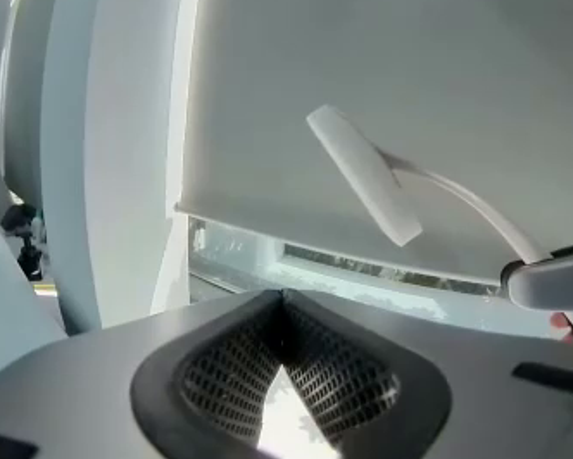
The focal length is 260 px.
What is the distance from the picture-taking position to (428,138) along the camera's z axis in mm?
271

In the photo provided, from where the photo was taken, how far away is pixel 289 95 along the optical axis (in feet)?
1.069

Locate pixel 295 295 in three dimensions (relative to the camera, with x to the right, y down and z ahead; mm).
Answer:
(4, 27, 108)

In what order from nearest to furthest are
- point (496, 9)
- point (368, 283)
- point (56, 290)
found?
point (496, 9), point (56, 290), point (368, 283)

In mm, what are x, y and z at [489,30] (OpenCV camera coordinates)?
(246, -218, 201)

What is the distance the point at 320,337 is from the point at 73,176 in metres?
0.417

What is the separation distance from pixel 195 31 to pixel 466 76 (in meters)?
0.435

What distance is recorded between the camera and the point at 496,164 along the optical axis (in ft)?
0.812

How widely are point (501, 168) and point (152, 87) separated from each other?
51.7 cm

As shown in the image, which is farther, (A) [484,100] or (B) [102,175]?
(B) [102,175]

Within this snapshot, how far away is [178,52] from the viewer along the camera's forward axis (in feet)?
1.207

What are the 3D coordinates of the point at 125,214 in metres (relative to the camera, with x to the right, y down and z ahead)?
(-0.264, -0.014, 0.390)

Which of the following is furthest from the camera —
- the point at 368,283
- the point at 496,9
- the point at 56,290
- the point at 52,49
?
the point at 368,283

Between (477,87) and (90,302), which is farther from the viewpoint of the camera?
(90,302)

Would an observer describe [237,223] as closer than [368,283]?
Yes

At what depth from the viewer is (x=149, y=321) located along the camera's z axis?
0.085m

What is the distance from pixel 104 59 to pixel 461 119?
1.578 feet

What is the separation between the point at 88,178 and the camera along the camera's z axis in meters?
0.314

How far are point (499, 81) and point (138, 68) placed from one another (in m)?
0.506

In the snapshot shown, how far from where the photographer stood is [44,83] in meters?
0.333

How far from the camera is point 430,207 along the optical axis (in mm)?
289

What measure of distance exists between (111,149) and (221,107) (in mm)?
185

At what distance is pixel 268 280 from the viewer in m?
0.786
